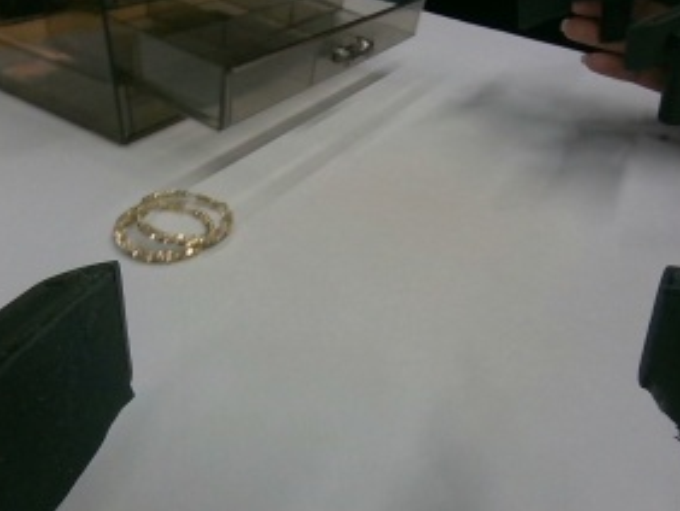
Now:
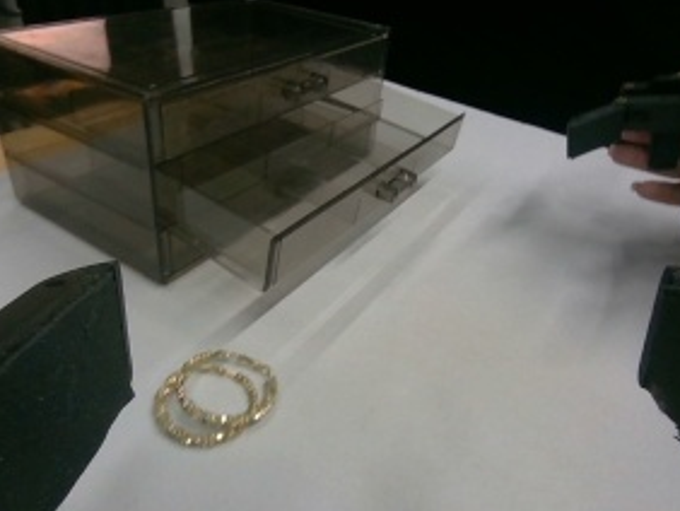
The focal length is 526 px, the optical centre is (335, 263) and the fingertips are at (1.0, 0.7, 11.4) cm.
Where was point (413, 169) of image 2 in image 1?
[370, 38]
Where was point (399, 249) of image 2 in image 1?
[359, 122]
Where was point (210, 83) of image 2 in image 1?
out of view
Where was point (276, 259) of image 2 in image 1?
[228, 92]
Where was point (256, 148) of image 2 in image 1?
[214, 15]
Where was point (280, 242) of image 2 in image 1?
[231, 73]
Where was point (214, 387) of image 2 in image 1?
[173, 220]
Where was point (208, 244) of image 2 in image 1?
[170, 104]
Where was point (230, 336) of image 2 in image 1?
[190, 183]
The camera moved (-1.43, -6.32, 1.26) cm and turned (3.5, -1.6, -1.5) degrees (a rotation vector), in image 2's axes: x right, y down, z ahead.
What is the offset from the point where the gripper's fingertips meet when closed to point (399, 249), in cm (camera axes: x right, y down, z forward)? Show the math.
In image 1: (359, 122)
Lens distortion: small
Without the rotation = (359, 122) rotated by (-3.5, 1.6, 1.5) degrees = (377, 157)
Shift in y = 157 - 249 = -92 px
Pixels from centre = 157 - 263 = -106 px
Depth = (focal length · move down - pixels from centre · move ahead) / shift = (526 · (-6.32) - (-106) · 1.26) / (-92) = (-3324.32 - (-133.56)) / (-92) = -3190.76 / (-92) = 34.7 cm
Right of the camera = (x - centre x) · depth / focal length = (399 - 335) · 34.7 / 526 = 4.2 cm
Down from the camera = (y - centre y) · depth / focal length = (249 - 263) · 34.7 / 526 = -0.9 cm
From the fingertips = (right, down, depth) - fingertips = (4.2, -0.9, 34.7) - (1.0, 0.7, 11.4) = (3.2, -1.6, 23.3) cm
Would closing now pinch that exact spot? no
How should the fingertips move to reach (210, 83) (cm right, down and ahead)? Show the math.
In image 1: out of view, so can't triangulate
Estimated depth ≈ 25.6 cm
Right of the camera = (x - centre x) · depth / focal length = (210 - 335) · 25.6 / 526 = -6.1 cm
Down from the camera = (y - centre y) · depth / focal length = (83 - 263) · 25.6 / 526 = -8.8 cm
From the fingertips = (right, down, depth) - fingertips = (-6.1, -8.8, 25.6) - (1.0, 0.7, 11.4) = (-7.1, -9.5, 14.2) cm
Would closing now pinch that exact spot? no
